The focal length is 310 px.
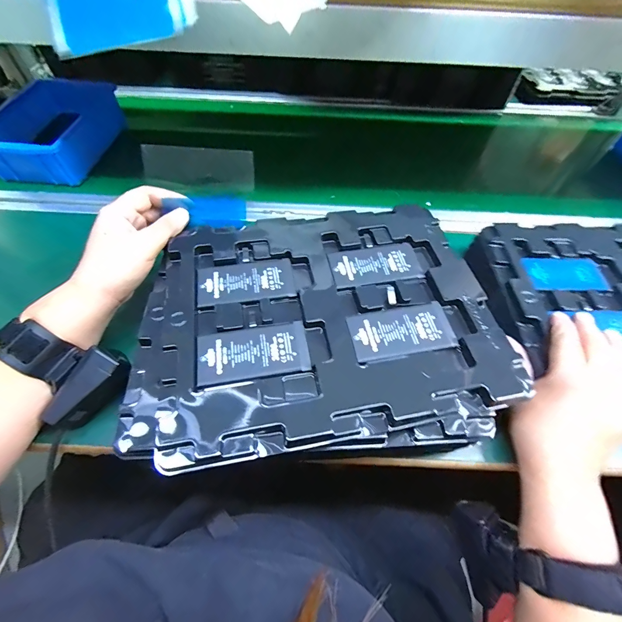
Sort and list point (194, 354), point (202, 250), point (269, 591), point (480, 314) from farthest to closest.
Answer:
point (202, 250)
point (480, 314)
point (194, 354)
point (269, 591)

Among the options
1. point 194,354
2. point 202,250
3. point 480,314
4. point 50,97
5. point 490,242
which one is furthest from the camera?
point 50,97

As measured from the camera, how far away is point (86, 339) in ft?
0.93

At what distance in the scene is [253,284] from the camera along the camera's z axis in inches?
11.17

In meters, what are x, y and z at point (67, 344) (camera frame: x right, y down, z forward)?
(-0.206, 0.028, 0.264)

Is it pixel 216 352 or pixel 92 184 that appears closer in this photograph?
pixel 216 352

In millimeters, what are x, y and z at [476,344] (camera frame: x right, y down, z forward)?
(134, 27, 253)

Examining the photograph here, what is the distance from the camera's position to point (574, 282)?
335mm

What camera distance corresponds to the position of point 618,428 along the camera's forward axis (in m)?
0.24

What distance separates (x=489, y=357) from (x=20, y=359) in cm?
36.8

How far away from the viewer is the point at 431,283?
0.954 ft

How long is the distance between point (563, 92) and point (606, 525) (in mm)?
803

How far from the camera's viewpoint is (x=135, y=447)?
209 millimetres

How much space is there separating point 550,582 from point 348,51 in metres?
0.49

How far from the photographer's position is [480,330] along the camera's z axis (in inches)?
10.23

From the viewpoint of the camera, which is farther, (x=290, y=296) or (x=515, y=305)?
(x=515, y=305)

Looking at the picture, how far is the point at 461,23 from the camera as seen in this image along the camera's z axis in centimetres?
30.1

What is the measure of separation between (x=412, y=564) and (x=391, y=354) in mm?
334

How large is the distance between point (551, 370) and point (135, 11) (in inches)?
20.84

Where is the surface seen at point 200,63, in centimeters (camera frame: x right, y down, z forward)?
(-23.5, -52.6, 66.6)

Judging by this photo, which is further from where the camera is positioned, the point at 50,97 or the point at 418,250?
the point at 50,97

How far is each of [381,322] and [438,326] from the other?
0.05 metres

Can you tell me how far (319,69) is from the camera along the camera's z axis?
709 mm
